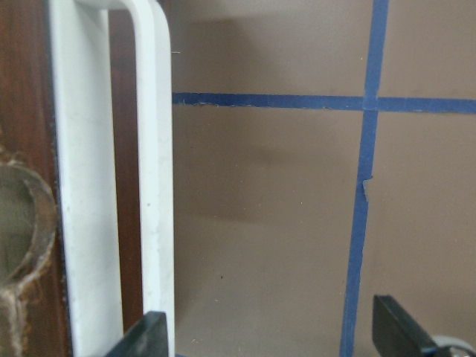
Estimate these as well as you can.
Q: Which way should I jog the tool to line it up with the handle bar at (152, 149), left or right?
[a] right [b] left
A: b
